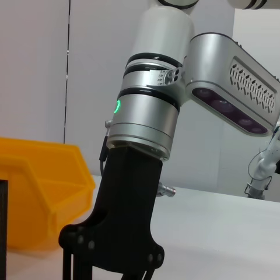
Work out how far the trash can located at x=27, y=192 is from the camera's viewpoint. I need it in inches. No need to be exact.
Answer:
17 in
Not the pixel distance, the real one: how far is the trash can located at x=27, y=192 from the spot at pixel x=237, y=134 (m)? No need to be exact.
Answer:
2.22 m
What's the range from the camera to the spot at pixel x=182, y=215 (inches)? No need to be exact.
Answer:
25 in
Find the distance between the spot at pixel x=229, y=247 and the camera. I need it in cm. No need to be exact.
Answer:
50 cm
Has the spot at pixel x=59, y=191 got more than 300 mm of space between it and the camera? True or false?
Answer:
true
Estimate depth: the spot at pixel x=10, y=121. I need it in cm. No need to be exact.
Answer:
73 cm
